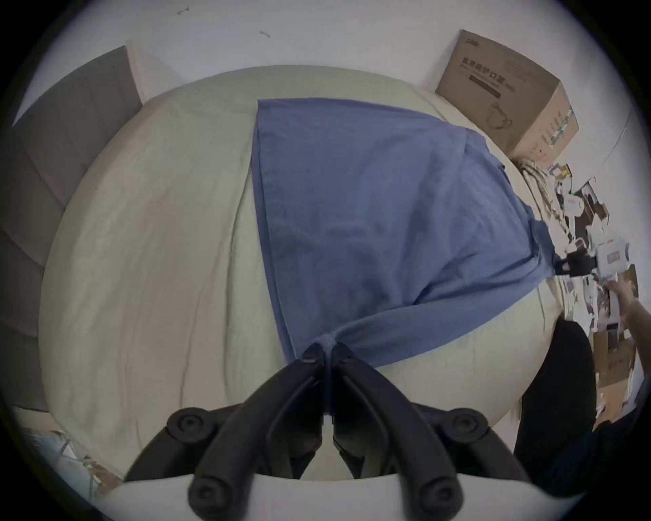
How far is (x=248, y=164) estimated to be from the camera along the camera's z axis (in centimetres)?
21.5

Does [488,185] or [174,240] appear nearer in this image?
[174,240]

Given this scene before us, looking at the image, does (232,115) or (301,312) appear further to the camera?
(232,115)

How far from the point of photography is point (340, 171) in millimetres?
227

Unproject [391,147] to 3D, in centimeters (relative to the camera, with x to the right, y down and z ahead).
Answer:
(10.6, -18.5, 26.6)

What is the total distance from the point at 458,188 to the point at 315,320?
30.2 centimetres

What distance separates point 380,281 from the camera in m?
0.17

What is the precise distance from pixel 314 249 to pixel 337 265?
0.03 metres

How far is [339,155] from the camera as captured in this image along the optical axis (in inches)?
9.37

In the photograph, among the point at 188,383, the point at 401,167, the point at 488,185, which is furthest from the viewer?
the point at 488,185

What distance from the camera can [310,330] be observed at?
0.15 meters

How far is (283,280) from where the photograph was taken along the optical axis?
6.48 inches

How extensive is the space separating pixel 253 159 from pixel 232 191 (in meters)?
0.06

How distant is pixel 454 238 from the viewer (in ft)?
0.69

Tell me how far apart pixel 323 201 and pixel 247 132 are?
0.19m

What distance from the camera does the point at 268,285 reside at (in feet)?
0.53

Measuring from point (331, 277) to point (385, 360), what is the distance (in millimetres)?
91

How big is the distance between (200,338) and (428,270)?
0.23 metres

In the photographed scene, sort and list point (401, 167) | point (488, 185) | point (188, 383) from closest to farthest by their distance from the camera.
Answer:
point (188, 383)
point (401, 167)
point (488, 185)

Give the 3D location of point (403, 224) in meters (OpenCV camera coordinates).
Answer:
(0.090, -0.044, 0.210)

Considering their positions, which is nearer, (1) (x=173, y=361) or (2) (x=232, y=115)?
(1) (x=173, y=361)

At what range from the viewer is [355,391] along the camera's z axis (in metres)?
0.06

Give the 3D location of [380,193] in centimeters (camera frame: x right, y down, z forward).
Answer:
(6.8, -8.4, 22.3)
